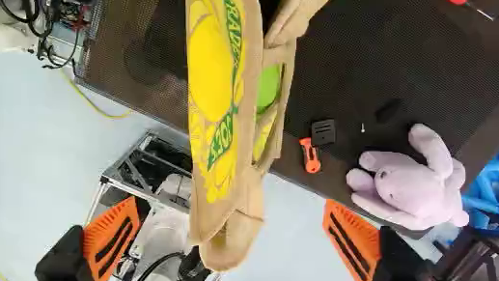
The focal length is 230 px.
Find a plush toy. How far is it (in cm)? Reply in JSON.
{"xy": [413, 195], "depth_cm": 46.9}
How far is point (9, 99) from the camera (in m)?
1.131
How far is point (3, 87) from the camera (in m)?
1.106
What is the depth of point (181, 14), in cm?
47.5
